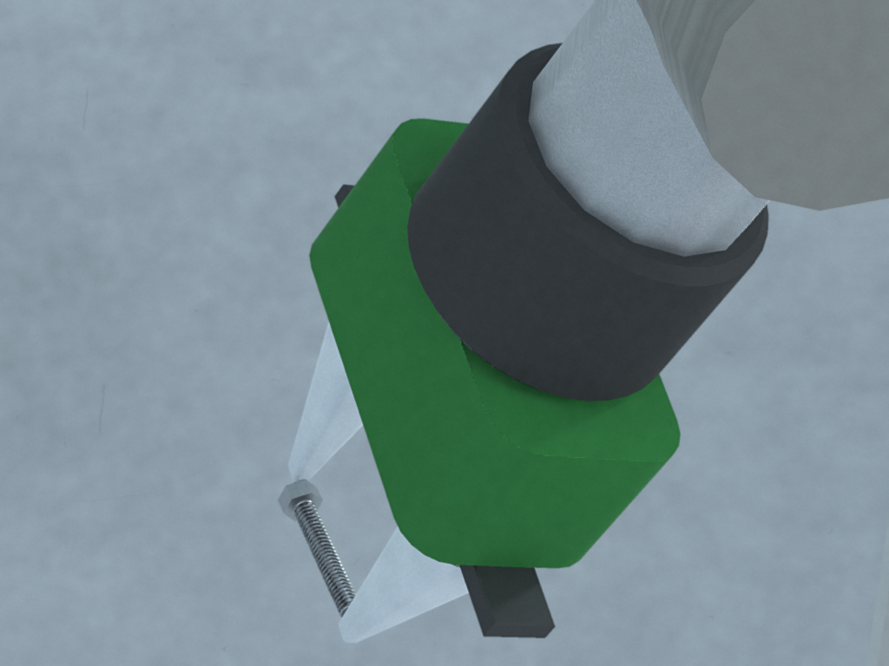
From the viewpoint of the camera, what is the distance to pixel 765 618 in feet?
8.492

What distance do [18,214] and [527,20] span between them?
468 mm

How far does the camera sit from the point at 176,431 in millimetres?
2709

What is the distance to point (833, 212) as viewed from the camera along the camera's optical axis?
2.896 metres

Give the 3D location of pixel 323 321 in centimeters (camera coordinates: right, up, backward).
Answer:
(-9.1, 0.9, -279.6)

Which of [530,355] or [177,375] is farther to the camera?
[177,375]

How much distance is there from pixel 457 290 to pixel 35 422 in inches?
74.54

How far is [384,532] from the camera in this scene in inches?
103.97

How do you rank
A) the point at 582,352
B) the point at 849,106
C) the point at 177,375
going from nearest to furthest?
the point at 849,106 → the point at 582,352 → the point at 177,375

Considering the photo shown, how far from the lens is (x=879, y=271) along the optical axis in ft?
9.341

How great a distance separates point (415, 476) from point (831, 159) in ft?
0.455

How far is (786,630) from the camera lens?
2581mm

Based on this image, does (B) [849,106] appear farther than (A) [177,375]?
No

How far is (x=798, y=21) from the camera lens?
75.5cm

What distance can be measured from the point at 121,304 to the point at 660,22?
2.046 metres

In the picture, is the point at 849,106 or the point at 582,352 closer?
the point at 849,106

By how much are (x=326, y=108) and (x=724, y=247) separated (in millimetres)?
2148

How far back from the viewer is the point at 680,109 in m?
0.798

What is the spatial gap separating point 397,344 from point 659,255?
8.0 centimetres

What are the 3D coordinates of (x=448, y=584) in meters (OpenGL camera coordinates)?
(0.001, -0.060, -0.894)

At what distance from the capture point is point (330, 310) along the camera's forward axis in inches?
35.52

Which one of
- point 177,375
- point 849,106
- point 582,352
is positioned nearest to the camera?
point 849,106

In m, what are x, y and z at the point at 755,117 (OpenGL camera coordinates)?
(0.064, 0.045, -0.770)
